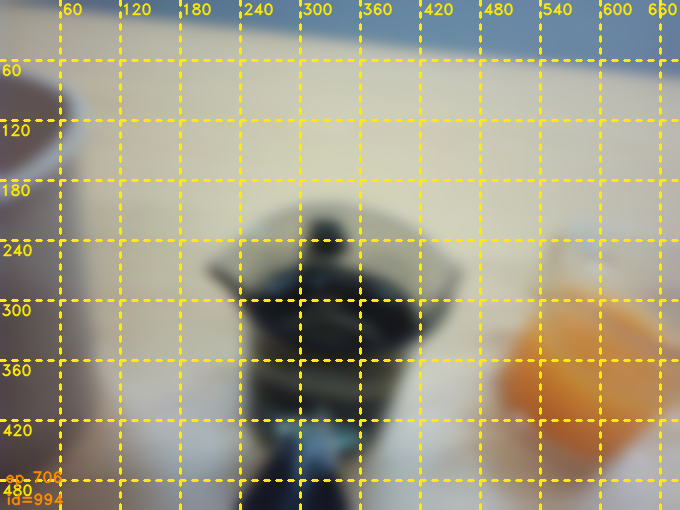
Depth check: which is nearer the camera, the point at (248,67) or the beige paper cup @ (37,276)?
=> beige paper cup @ (37,276)
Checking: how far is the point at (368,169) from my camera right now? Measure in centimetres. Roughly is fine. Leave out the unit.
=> 29
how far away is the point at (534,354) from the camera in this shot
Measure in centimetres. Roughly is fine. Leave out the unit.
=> 16
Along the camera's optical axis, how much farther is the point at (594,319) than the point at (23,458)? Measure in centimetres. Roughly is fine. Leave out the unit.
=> 2
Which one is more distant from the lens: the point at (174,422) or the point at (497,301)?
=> point at (497,301)
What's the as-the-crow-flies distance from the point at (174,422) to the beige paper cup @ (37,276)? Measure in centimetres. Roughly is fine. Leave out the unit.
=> 7
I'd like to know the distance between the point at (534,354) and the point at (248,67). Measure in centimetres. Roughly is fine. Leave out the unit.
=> 32
